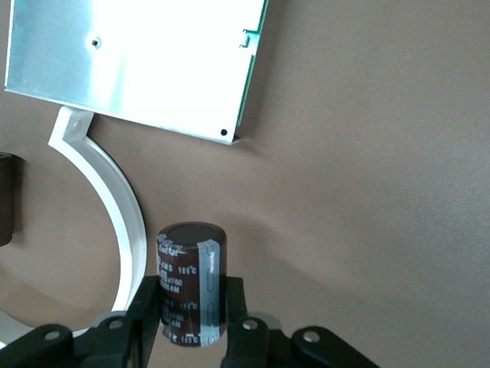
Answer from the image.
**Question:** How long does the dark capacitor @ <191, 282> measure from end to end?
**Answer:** 52 mm

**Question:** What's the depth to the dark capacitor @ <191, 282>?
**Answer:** 141 mm

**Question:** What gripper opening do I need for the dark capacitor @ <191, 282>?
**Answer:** 27 mm

